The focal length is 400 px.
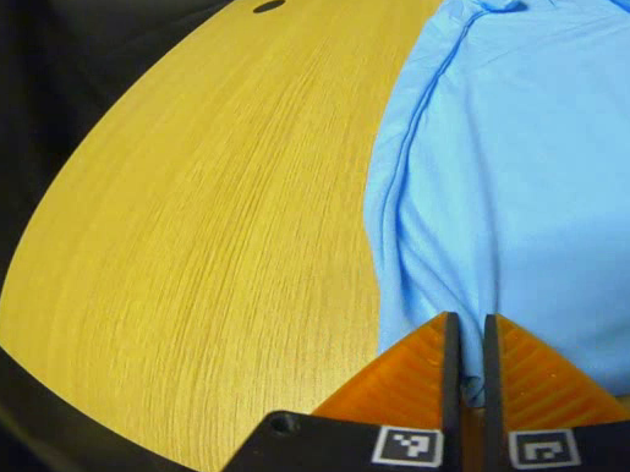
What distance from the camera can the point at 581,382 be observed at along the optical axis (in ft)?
0.28

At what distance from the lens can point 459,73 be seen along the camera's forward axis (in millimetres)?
239

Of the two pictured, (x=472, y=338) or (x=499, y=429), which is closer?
(x=499, y=429)

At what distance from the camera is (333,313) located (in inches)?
6.64

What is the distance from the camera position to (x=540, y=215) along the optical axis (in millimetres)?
153

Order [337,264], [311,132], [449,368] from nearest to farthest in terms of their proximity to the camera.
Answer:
[449,368] < [337,264] < [311,132]

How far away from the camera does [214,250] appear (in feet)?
0.71

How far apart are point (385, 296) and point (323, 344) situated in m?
0.04

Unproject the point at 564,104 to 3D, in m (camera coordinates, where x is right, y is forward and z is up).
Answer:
(0.147, 0.187, 0.090)

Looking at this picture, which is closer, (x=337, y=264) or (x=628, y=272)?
(x=628, y=272)

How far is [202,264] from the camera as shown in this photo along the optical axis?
214 millimetres

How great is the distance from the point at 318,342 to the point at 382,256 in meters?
0.05

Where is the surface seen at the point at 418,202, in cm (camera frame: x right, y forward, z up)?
(5.0, 18.4, 1.8)

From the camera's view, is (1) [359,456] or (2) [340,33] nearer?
(1) [359,456]

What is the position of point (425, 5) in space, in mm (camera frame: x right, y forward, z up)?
(100, 348, 286)

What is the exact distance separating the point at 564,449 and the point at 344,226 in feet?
0.49

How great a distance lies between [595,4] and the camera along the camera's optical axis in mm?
250

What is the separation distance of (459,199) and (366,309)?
0.240 ft

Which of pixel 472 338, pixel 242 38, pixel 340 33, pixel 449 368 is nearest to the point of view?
pixel 449 368

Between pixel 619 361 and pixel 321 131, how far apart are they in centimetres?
22.3

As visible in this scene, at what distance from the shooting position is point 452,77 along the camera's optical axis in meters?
0.24

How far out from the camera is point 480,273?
149 millimetres

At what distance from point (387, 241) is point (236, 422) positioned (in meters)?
0.12
